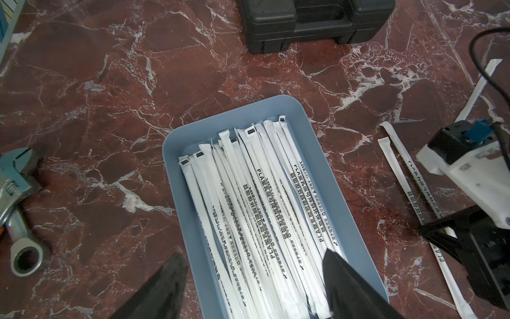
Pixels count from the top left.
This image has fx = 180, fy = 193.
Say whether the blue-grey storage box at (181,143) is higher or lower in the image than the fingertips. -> higher
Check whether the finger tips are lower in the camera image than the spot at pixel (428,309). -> no
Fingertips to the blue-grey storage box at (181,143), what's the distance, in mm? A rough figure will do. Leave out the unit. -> 188
